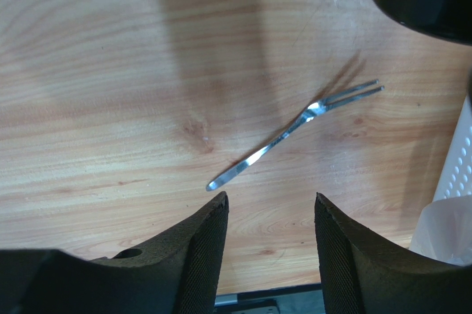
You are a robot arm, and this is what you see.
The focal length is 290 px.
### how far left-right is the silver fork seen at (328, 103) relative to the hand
3 cm right

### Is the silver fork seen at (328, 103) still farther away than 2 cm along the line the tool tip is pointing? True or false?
true

